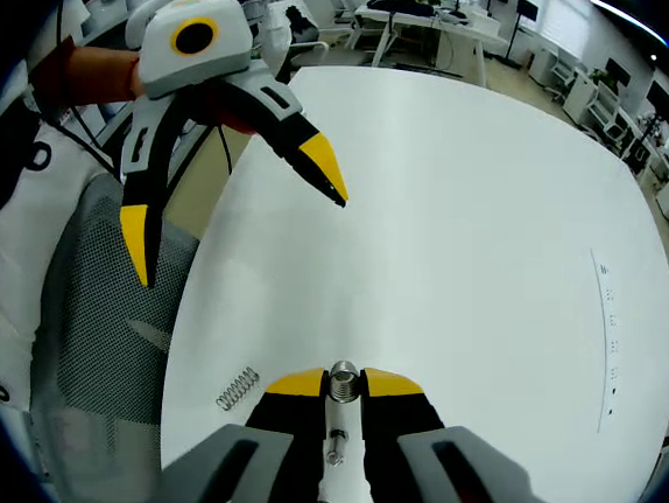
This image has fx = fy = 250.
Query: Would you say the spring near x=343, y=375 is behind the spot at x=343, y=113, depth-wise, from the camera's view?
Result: No.
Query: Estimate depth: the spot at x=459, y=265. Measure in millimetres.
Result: 238 millimetres.
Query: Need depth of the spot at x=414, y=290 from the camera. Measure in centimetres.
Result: 23.1 centimetres.
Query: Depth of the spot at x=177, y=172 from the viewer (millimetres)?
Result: 1327 millimetres.
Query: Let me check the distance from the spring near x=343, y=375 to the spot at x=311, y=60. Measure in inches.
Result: 72.3 inches.
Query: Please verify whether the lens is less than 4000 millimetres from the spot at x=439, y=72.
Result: Yes.
